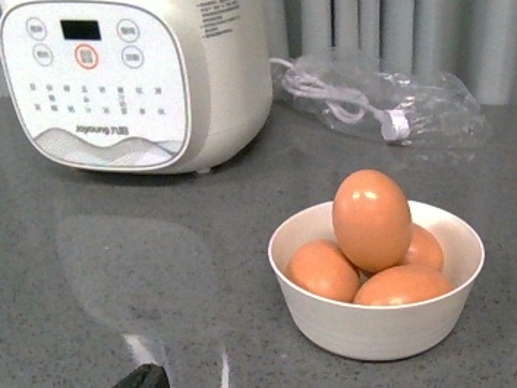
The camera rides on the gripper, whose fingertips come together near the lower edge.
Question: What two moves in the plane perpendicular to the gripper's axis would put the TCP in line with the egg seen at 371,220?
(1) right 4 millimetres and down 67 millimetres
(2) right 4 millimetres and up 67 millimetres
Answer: 1

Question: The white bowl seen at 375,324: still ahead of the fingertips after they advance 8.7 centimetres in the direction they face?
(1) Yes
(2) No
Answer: 1

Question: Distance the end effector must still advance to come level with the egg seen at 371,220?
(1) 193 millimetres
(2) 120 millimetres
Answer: 1

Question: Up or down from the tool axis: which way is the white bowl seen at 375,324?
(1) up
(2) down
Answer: 2

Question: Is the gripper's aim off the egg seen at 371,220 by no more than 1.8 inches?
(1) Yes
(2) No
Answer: 2

